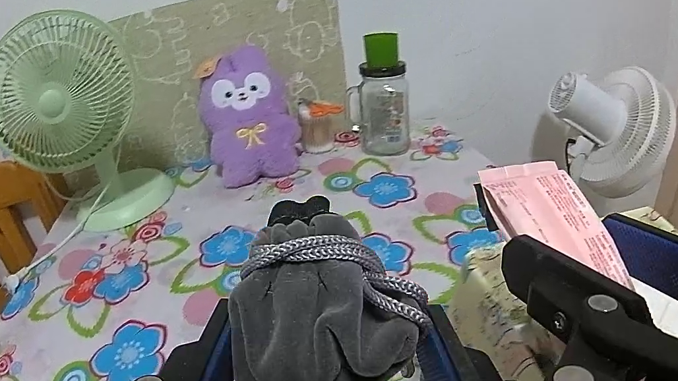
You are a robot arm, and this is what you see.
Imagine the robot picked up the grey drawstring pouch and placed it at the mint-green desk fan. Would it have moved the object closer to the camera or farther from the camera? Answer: farther
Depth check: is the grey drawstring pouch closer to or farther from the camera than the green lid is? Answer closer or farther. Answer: closer
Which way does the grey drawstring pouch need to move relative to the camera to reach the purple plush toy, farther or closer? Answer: farther
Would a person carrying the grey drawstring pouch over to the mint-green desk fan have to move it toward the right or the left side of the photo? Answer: left
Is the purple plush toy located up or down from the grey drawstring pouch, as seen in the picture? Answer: up
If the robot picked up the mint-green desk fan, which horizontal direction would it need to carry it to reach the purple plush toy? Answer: right
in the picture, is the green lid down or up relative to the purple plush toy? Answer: up
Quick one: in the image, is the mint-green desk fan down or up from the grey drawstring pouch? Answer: up
